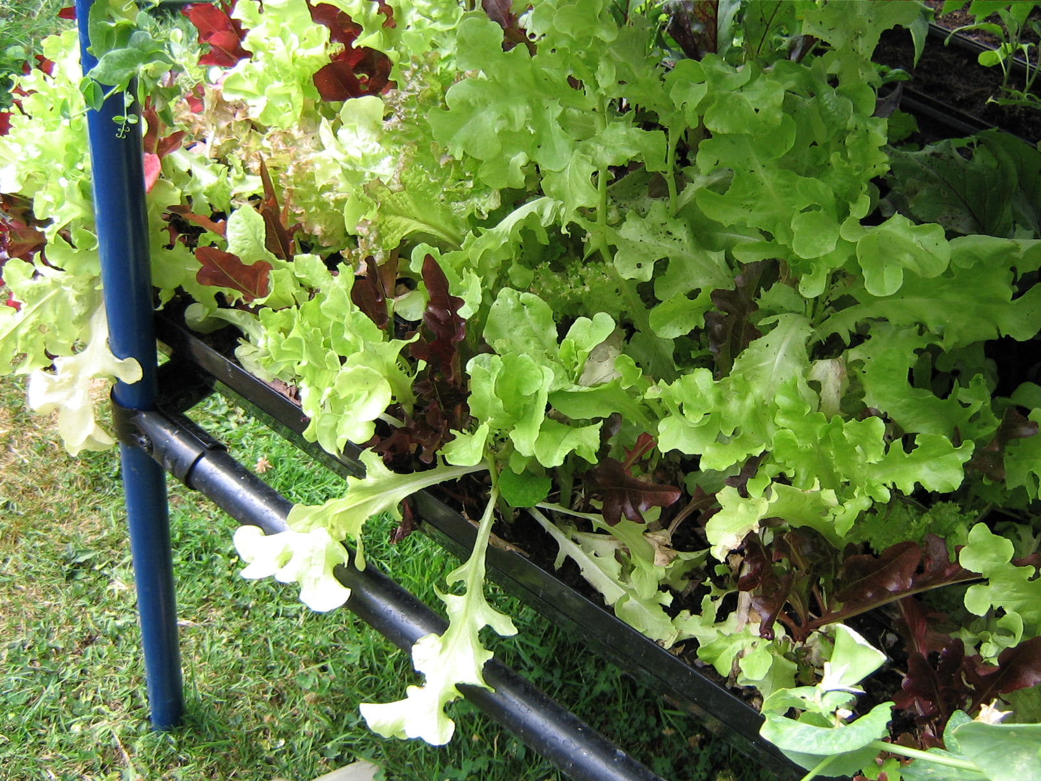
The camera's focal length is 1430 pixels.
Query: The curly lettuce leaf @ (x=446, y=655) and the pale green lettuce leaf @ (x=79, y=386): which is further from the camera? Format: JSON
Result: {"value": "pale green lettuce leaf"}
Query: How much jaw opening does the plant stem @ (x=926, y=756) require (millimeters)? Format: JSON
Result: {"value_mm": 4}
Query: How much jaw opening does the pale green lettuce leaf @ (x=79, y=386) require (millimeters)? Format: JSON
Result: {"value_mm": 67}
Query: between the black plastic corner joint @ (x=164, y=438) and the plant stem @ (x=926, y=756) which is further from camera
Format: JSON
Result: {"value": "black plastic corner joint"}
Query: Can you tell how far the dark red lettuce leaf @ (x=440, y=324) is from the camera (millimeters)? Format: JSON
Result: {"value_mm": 840}
